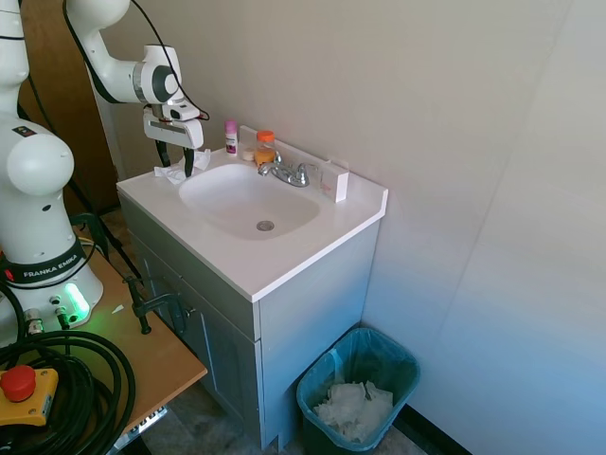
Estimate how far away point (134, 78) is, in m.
0.857
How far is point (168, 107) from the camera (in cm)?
97.1
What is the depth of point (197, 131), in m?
1.006
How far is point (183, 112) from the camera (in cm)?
97.1
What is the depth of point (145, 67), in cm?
85.9
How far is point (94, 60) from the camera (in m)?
0.815
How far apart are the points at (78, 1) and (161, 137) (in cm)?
42.4
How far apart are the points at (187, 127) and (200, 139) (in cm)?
5.2
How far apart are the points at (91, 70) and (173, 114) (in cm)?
20.3
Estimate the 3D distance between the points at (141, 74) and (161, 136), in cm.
22.8
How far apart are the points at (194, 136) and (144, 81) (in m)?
0.187
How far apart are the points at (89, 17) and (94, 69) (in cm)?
16.4
